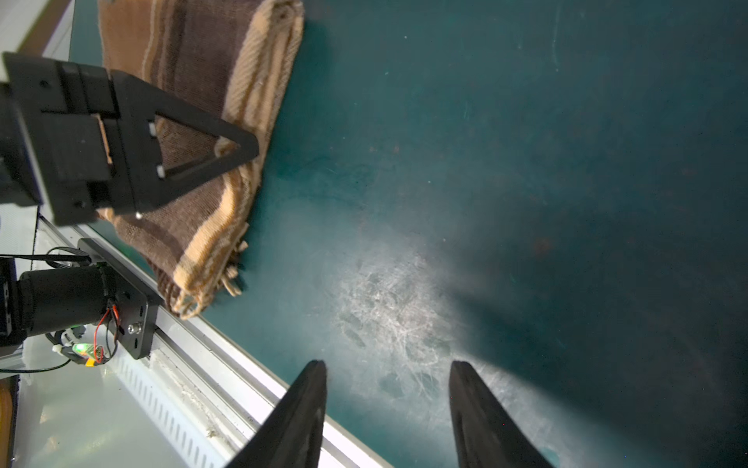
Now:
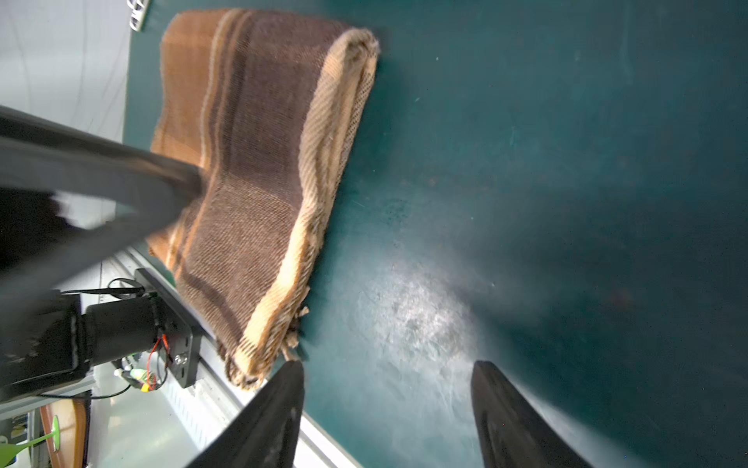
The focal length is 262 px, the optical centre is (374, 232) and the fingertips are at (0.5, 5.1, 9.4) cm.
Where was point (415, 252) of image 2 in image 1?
[378, 213]
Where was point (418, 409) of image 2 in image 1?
[376, 353]
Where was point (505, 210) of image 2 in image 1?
[457, 175]
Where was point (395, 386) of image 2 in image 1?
[356, 335]
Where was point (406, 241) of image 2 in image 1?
[371, 203]
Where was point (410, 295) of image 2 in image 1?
[373, 252]
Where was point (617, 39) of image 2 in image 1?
[549, 35]
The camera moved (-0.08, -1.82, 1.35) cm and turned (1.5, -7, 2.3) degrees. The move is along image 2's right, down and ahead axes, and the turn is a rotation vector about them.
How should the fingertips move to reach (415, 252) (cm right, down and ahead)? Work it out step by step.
In image 1: (378, 213)
Lens distortion: small, but non-square pixels can throw off triangulation
Depth by eye ≈ 15.2 cm
Right of the camera = (x − centre x) × depth / focal length = (415 − 374) × 15.2 / 262 = 2.4 cm
Down from the camera = (y − centre y) × depth / focal length = (252 − 232) × 15.2 / 262 = 1.2 cm
From the fingertips = (right, down, depth) − fingertips = (2.4, 1.2, 15.2) − (0.5, 5.1, 9.4) = (1.9, -3.9, 5.8) cm
Between the fingers? no
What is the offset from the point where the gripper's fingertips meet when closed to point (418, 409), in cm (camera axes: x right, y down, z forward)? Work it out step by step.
In image 1: (376, 353)
Lens distortion: small
Without the rotation = (376, 353) rotated by (-1.5, 7, -2.3) degrees = (414, 362)
Shift in y = 362 − 409 = -47 px
Pixels from centre = 362 − 232 = 130 px
Depth = (focal length × move down − pixels from centre × move ahead) / shift = (262 × (-1.82) − 130 × 1.35) / (-47) = (-476.84 − 175.5) / (-47) = -652.34 / (-47) = 13.9 cm
Right of the camera ≈ 2.3 cm
Down from the camera ≈ 8.8 cm
From the fingertips = (right, down, depth) − fingertips = (2.3, 8.8, 13.9) − (0.5, 5.1, 9.4) = (1.8, 3.7, 4.5) cm
Between the fingers? no
